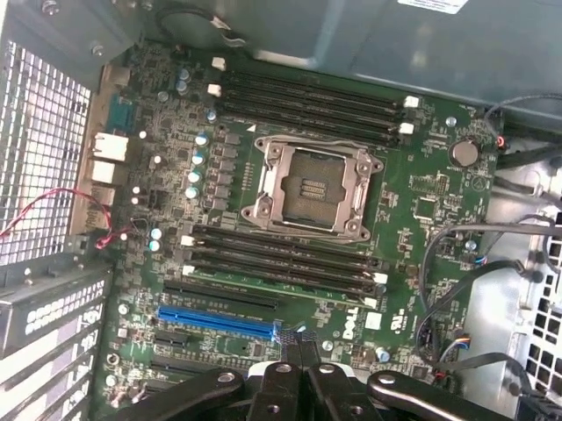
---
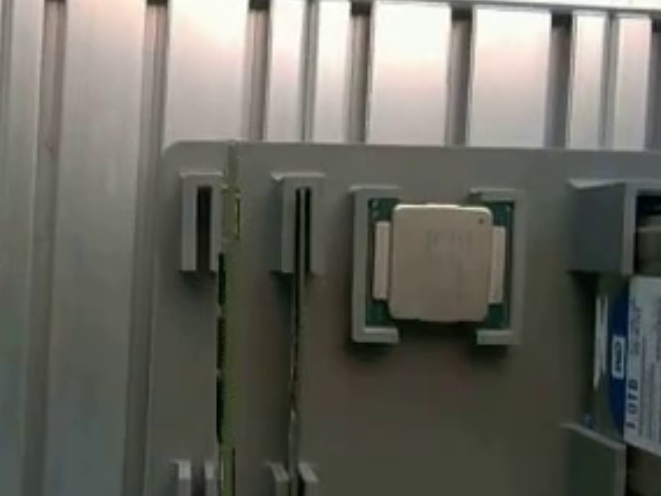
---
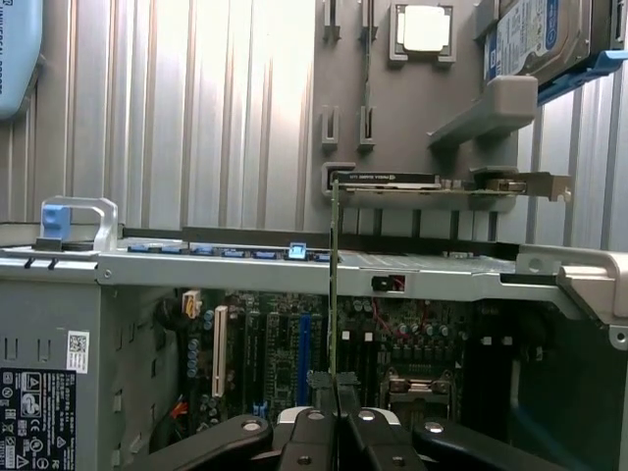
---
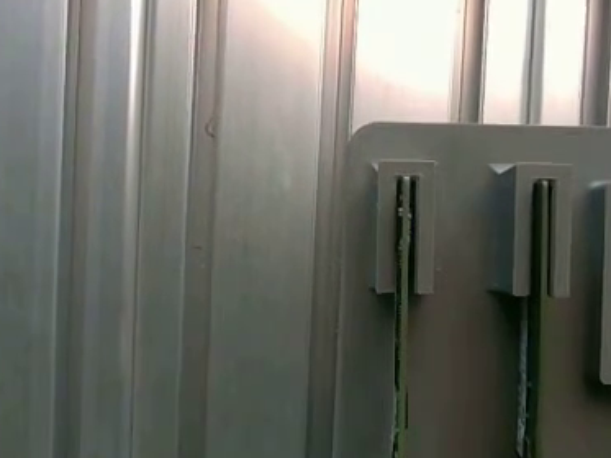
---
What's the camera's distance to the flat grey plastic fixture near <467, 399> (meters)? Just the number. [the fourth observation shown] 0.186
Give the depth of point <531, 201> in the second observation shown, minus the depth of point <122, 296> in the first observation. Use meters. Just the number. 0.097
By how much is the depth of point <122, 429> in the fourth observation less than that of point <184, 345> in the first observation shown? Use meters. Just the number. 0.065
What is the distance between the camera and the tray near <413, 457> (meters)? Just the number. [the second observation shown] 0.364
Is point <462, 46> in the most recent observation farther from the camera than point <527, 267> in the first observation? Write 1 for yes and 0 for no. 0
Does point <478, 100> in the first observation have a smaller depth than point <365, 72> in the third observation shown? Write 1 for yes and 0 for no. 1
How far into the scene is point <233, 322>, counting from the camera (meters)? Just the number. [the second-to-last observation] 0.377
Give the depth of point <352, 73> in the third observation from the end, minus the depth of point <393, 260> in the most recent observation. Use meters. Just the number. 0.200
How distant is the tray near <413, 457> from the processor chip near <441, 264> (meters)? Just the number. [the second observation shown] 0.077
